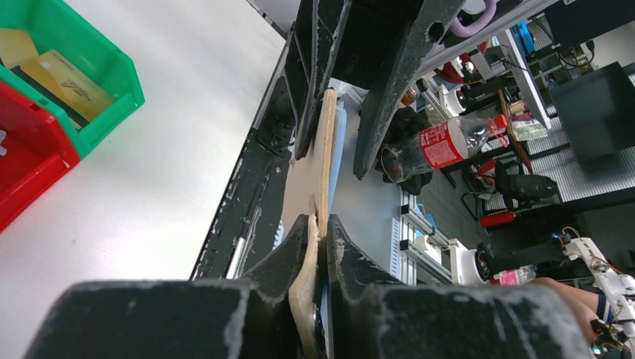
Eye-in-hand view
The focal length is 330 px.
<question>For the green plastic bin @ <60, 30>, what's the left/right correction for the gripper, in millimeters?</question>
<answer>left: 305 millimeters</answer>
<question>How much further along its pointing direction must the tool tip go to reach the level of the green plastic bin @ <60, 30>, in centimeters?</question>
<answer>29.8 centimeters</answer>
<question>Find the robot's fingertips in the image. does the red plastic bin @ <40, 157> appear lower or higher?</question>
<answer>higher</answer>
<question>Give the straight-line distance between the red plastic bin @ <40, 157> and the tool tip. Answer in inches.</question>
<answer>14.9 inches</answer>
